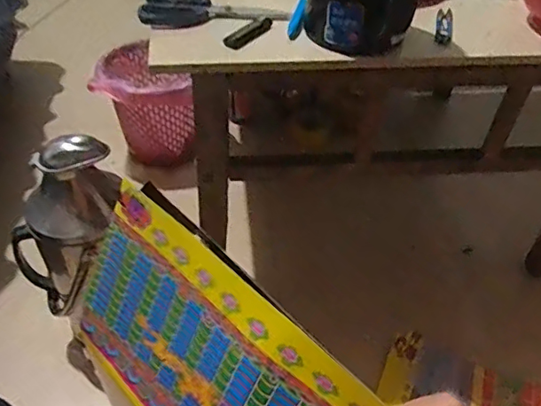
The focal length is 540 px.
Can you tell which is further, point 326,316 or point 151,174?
point 151,174

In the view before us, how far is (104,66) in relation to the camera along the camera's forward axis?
47.47 inches

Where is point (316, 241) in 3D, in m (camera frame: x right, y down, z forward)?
(0.082, 0.070, 0.956)

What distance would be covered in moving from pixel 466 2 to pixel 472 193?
387mm

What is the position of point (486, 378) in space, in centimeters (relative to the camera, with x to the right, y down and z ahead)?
(38.8, 31.4, 92.8)

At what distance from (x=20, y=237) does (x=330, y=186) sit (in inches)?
19.02

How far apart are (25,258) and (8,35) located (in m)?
0.78

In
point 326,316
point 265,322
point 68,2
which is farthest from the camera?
point 68,2

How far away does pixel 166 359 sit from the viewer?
338 millimetres

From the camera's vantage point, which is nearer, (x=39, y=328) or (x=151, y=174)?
(x=39, y=328)

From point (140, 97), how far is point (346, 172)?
0.52 m

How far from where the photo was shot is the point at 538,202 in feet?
3.33

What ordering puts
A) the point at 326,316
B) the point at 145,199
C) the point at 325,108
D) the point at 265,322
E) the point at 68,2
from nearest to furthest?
the point at 265,322, the point at 145,199, the point at 326,316, the point at 325,108, the point at 68,2

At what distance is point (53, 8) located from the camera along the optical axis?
1.92 meters

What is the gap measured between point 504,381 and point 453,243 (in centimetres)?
28.0

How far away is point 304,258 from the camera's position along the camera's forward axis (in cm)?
97.9

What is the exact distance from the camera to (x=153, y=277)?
34.2 centimetres

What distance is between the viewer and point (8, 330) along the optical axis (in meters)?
0.96

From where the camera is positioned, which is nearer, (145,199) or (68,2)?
(145,199)

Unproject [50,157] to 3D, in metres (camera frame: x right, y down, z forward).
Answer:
(-0.290, -0.059, 0.727)

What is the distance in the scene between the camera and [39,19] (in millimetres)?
1844

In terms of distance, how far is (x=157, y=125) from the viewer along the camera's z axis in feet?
4.04

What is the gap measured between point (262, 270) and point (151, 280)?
723 millimetres
